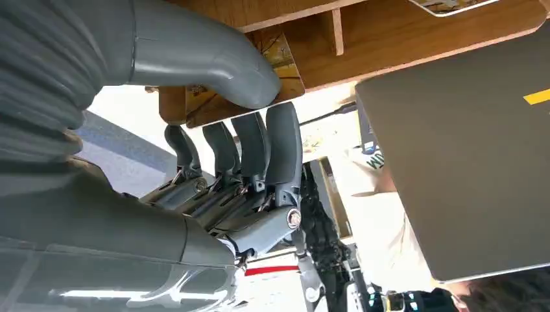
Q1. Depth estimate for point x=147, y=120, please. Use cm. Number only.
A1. 33.4

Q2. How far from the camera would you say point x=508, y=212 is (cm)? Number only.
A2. 22.3

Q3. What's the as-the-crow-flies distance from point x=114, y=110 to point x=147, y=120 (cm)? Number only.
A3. 3.8

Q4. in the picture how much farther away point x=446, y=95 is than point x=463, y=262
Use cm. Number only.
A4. 10.8

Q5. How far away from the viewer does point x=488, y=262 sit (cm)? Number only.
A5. 20.8

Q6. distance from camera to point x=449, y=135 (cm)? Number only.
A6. 28.8

